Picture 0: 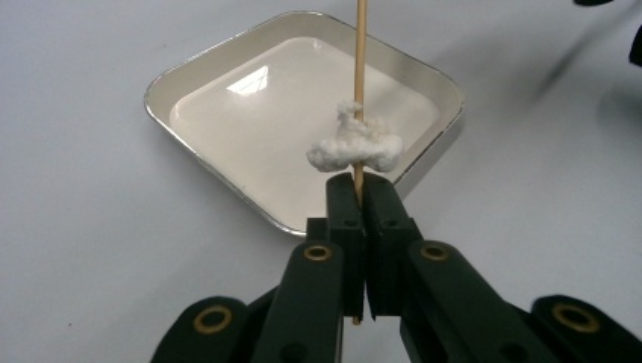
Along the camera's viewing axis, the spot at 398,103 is 217 mm out.
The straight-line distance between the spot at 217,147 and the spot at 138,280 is 80 mm.
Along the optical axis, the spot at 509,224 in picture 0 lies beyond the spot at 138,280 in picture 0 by 27 mm.
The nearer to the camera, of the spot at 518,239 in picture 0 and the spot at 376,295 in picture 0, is the spot at 376,295 in picture 0.
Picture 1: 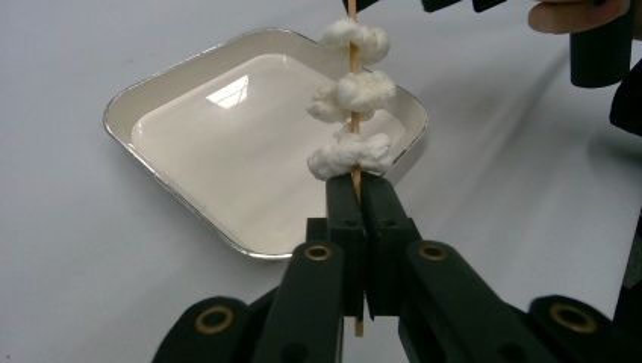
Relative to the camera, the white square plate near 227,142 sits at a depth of 197 mm.
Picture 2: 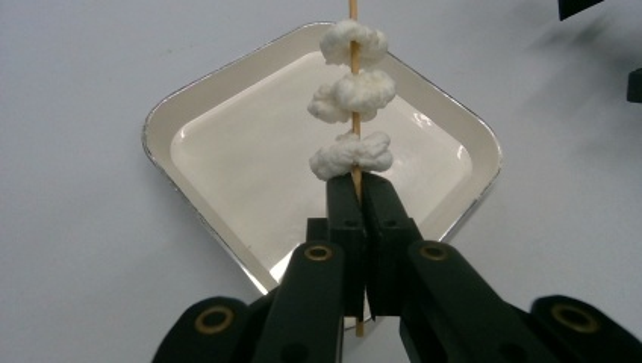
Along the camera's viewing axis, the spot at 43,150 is 172 mm out.
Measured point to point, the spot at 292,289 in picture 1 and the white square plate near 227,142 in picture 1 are 153 mm apart.
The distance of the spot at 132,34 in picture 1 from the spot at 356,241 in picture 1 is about 278 mm.
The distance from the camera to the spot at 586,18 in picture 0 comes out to 303 mm.
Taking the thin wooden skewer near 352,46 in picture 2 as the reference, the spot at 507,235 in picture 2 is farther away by 76 mm.
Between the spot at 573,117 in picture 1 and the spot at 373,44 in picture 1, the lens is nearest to the spot at 373,44 in picture 1.
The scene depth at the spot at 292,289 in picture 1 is 59 mm.
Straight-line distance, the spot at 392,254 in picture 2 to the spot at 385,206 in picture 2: 14 mm.
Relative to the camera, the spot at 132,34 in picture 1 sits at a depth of 261 mm.
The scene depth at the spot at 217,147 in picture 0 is 187 mm.
